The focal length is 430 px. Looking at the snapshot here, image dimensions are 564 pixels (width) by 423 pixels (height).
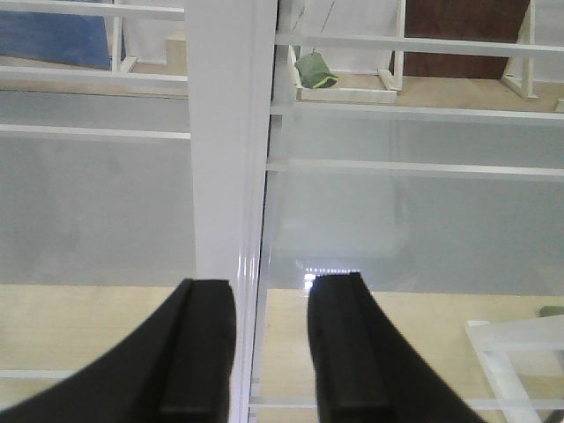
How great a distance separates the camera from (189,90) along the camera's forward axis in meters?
0.41

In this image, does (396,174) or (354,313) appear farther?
(396,174)

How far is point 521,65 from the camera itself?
40.3 cm

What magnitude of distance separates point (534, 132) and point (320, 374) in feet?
1.47

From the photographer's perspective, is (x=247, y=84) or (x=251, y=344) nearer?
(x=247, y=84)

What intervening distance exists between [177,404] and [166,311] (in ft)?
0.09

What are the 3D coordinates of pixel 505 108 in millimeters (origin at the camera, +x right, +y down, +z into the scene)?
(227, -82, 424)

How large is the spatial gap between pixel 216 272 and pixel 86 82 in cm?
26.1

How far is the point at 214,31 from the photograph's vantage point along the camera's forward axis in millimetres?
376

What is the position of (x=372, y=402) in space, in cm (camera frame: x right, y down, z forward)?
(1.6, 3.3, 6.9)

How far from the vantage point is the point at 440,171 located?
1.535ft

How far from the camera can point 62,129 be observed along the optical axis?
1.569 feet

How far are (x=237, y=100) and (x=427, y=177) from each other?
8.79 inches

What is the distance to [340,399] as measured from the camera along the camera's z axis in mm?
70

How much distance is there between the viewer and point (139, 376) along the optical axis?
2.85 inches

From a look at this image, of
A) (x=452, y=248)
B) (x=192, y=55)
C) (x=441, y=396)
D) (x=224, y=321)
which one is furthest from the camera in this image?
(x=452, y=248)

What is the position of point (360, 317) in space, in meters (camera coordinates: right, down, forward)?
(0.019, 0.026, 0.090)

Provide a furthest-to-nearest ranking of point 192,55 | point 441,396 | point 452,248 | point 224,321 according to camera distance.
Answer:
1. point 452,248
2. point 192,55
3. point 224,321
4. point 441,396

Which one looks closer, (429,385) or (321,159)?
(429,385)

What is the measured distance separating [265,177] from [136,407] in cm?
41.0

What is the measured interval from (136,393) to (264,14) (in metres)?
0.35

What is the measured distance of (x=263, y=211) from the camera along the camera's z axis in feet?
1.63

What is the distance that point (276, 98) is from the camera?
1.399 feet
